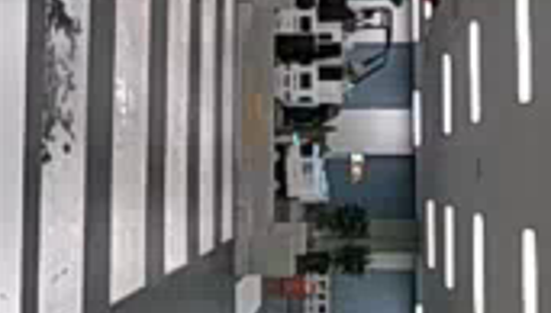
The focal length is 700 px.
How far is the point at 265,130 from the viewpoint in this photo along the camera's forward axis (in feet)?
24.463

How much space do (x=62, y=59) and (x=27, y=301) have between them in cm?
86.8

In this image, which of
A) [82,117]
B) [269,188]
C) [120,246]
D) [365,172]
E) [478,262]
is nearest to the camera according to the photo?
[82,117]

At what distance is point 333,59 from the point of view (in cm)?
971.3

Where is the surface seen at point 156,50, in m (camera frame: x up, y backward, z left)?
(0.592, -3.843, 0.660)

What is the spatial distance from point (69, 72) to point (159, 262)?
5.270ft

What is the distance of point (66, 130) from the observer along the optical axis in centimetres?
259.3

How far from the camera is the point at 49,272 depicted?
2488 mm

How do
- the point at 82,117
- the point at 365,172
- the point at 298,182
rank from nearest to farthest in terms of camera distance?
1. the point at 82,117
2. the point at 298,182
3. the point at 365,172

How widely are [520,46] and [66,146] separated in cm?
501.2

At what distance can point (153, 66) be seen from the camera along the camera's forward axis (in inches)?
147.57

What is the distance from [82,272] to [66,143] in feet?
1.791

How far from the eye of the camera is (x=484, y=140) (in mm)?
8047

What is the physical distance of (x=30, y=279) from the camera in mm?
2333

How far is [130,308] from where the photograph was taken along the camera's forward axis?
3.416 meters

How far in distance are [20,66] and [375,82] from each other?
36.332 ft

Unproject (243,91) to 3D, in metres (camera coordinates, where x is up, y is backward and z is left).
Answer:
(0.667, -7.148, 0.332)

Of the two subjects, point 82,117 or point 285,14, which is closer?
point 82,117

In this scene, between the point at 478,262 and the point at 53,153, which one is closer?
the point at 53,153

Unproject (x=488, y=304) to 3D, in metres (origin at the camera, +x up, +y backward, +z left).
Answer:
(-1.661, -8.017, -2.393)

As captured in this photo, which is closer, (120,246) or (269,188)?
(120,246)

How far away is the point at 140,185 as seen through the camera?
11.641ft

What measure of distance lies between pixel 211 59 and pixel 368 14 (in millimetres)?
6519
